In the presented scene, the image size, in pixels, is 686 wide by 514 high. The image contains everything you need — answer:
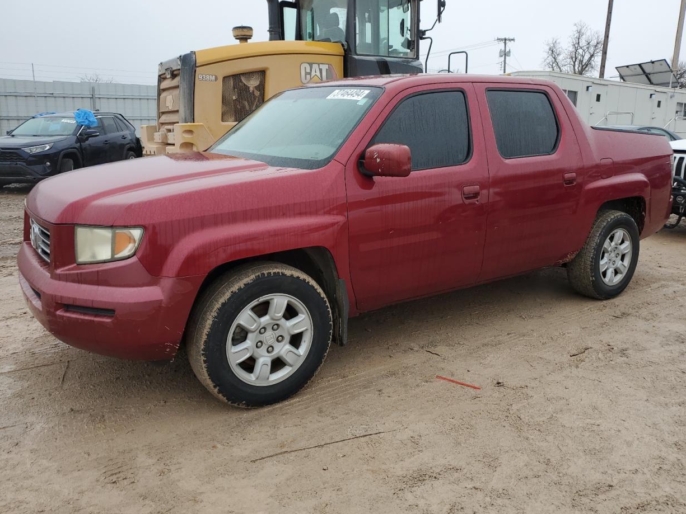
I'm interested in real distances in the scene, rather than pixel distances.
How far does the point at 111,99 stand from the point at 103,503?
74.5ft

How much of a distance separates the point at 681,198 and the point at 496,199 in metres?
5.12

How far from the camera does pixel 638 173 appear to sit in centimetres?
514

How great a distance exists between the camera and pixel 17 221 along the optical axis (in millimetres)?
9305

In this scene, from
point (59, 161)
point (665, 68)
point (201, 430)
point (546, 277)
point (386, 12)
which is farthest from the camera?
point (665, 68)

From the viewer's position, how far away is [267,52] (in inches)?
297

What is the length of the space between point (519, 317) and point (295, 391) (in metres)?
2.23

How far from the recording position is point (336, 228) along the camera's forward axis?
3.40 metres

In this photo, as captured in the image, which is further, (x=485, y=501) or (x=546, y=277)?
(x=546, y=277)

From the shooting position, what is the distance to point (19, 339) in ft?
14.2

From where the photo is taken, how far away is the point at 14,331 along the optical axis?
448 centimetres

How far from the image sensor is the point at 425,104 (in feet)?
12.9

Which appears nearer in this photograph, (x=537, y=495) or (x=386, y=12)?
(x=537, y=495)

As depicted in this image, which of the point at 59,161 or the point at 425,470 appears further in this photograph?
the point at 59,161

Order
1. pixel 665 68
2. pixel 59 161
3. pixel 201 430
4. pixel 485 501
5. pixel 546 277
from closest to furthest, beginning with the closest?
pixel 485 501 → pixel 201 430 → pixel 546 277 → pixel 59 161 → pixel 665 68

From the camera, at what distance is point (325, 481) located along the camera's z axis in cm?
271

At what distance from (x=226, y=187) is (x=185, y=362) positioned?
144cm

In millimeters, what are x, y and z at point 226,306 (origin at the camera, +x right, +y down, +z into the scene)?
(-599, 256, 3059)

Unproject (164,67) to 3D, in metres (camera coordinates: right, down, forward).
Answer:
(-2.54, -2.71, 8.49)

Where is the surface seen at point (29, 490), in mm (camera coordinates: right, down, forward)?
(-1392, 1039, 2651)

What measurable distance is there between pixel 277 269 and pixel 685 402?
95.9 inches

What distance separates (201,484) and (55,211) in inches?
61.4

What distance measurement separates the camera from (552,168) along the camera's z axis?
442 cm
